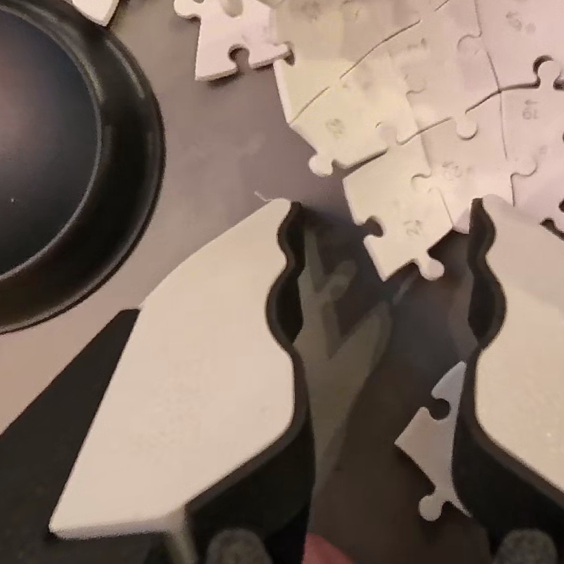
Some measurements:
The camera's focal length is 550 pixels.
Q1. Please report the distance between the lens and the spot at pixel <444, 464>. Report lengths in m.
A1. It's roughly 0.135 m from the lens.

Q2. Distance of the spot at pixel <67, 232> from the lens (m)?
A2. About 0.138 m.

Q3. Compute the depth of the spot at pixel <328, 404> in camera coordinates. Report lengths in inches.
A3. 5.5 in, roughly.

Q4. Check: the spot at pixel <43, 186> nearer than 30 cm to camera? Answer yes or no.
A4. Yes.

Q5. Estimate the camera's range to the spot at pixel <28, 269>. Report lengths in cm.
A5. I'd estimate 14.0 cm.

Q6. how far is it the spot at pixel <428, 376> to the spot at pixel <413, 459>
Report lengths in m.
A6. Straight line: 0.020 m.

